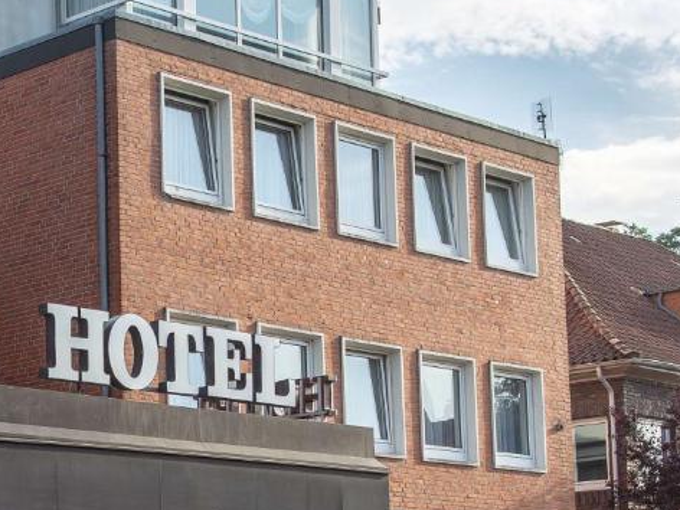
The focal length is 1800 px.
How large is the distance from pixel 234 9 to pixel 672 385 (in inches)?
457

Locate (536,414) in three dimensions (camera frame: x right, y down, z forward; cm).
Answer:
(294, 239, 2699)

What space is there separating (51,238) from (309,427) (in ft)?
15.1

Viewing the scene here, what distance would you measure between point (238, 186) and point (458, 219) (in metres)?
4.58

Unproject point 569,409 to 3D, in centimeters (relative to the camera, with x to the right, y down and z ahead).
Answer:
(358, 241, 2809)

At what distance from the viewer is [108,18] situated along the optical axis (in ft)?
71.3

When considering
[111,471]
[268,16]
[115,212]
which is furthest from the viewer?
[268,16]

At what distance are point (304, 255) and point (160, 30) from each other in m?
3.57

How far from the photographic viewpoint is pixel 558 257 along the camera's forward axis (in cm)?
2785

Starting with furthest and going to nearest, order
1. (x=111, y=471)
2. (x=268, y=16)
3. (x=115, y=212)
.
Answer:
(x=268, y=16) → (x=115, y=212) → (x=111, y=471)

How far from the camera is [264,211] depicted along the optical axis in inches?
917

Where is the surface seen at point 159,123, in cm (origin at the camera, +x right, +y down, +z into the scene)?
(-220, -160, 2192)

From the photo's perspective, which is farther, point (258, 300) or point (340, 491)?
point (258, 300)

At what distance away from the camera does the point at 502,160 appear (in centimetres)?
2721

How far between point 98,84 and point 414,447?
6.79m

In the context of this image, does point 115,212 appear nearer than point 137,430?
No

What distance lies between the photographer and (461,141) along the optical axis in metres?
26.5

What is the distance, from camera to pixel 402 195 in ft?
83.2

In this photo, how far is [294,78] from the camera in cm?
2402

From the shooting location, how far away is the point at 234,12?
24.8 metres

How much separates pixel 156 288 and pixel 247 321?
159 centimetres

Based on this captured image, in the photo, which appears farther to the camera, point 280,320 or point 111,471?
point 280,320

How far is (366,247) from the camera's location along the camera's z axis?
24613 millimetres
